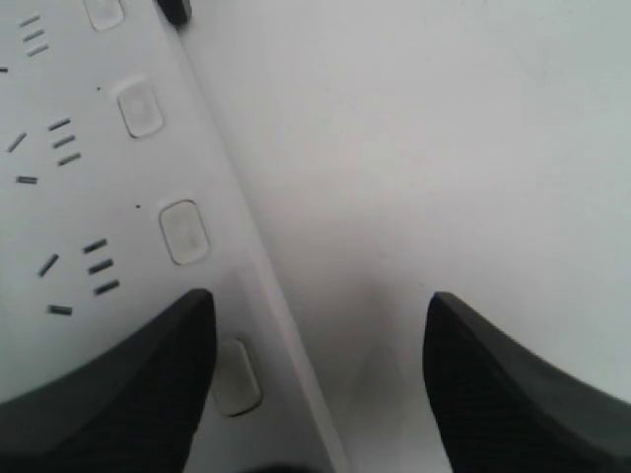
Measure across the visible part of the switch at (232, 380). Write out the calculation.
Physical span: about 1.8 cm
Opposite edges: (218, 341), (244, 413)
Span in pixels = sqrt((244 - 218)^2 + (413 - 341)^2) = 77 px
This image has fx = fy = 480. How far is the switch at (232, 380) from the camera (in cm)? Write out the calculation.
Depth = focal length * physical span / span in pixels = 480 * 1.8 / 77 = 11.2 cm
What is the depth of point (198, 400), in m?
0.108
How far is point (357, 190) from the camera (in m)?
0.156
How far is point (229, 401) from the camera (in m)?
0.122
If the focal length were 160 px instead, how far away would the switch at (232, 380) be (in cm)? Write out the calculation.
Depth = focal length * physical span / span in pixels = 160 * 1.8 / 77 = 3.7 cm
